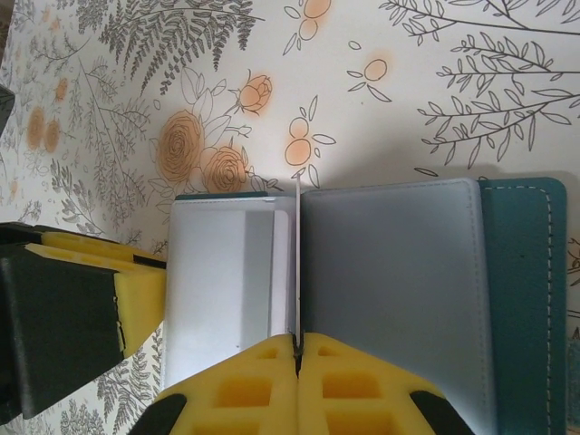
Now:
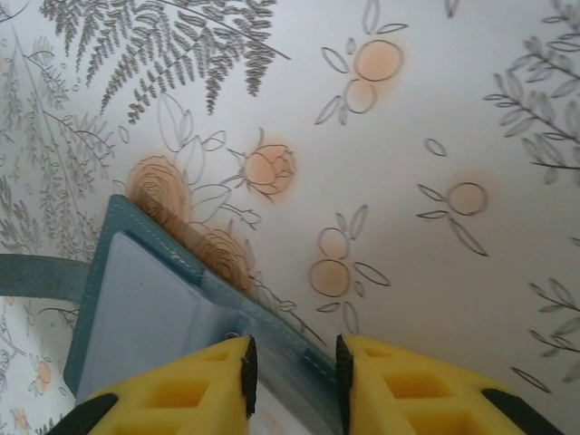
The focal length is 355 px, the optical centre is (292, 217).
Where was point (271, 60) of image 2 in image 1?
[253, 24]
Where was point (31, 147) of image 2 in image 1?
[88, 137]
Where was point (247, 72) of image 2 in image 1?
[239, 36]
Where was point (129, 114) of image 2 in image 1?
[160, 89]
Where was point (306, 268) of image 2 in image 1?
[282, 151]
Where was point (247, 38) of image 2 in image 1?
[238, 15]
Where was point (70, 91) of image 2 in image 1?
[118, 87]
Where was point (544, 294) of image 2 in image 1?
[426, 113]
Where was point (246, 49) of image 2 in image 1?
[237, 22]
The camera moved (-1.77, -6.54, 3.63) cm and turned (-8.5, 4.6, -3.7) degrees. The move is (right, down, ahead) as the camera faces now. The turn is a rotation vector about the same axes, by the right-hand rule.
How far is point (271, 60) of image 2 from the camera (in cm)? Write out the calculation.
Same point in image 1: (253, 24)
Lens distortion: small
Without the rotation = (253, 24) rotated by (8.5, -4.6, 3.7) degrees = (234, -57)
Disparity in y = -57 - 60 = -117 px
Pixels from centre = -57 - 217 = -274 px
Depth = (focal length * move down - pixels from centre * move ahead) / disparity = (355 * (-6.54) - (-274) * 3.63) / (-117) = (-2321.7 - (-994.62)) / (-117) = -1327.08 / (-117) = 11.3 cm
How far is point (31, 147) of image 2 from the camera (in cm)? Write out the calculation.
Same point in image 1: (88, 137)
Lens distortion: small
Without the rotation = (88, 137) rotated by (8.5, -4.6, 3.7) degrees = (44, 58)
Disparity in y = 58 - 147 = -89 px
Pixels from centre = 58 - 217 = -159 px
Depth = (focal length * move down - pixels from centre * move ahead) / disparity = (355 * (-6.54) - (-159) * 3.63) / (-89) = (-2321.7 - (-577.17)) / (-89) = -1744.53 / (-89) = 19.6 cm
